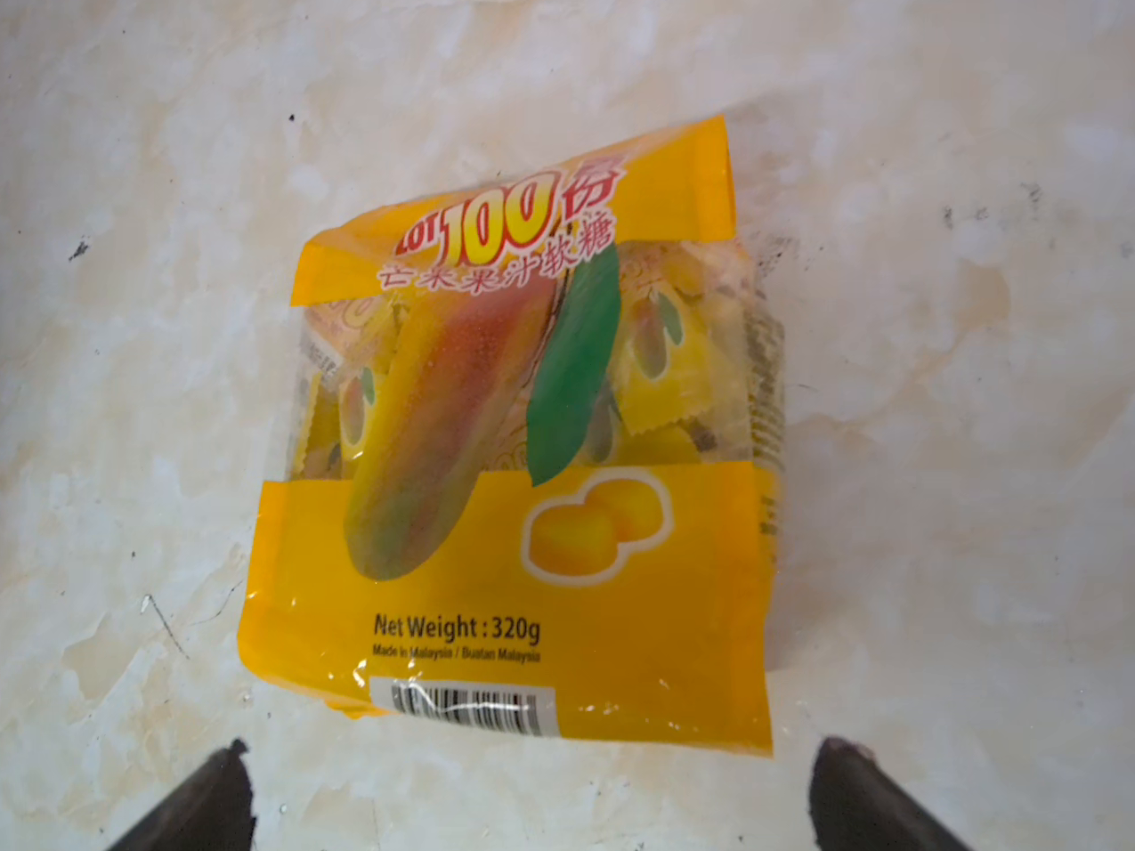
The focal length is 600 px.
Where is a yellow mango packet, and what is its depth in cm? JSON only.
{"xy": [520, 515], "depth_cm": 14.1}
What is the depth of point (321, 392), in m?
0.170
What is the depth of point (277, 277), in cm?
26.4
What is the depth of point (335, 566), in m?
0.153
